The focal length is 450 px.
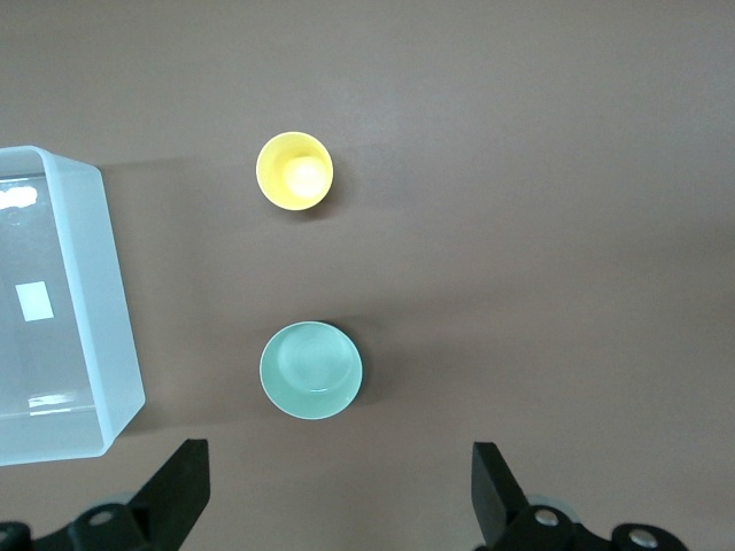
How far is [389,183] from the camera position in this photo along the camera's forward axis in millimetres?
526

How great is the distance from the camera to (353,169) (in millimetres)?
523

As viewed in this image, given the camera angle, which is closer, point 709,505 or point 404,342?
point 404,342

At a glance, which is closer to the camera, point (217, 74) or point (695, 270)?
point (217, 74)

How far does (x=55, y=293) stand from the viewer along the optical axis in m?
0.541

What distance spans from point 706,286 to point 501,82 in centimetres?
36.0

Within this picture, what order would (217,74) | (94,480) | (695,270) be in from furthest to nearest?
1. (94,480)
2. (695,270)
3. (217,74)

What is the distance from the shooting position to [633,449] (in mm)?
585

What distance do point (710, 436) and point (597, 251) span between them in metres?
0.299

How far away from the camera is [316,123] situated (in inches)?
20.25

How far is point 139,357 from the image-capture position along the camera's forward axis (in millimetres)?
559

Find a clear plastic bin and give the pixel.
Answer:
(115, 333)

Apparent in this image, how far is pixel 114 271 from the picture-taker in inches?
20.66

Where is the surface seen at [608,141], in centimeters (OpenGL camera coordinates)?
(27.9, 16.3, -52.0)

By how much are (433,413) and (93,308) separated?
415 millimetres

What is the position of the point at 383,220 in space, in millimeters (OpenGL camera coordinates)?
(14, 71, -533)

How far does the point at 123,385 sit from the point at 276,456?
0.683 ft

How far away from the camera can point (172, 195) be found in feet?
1.725
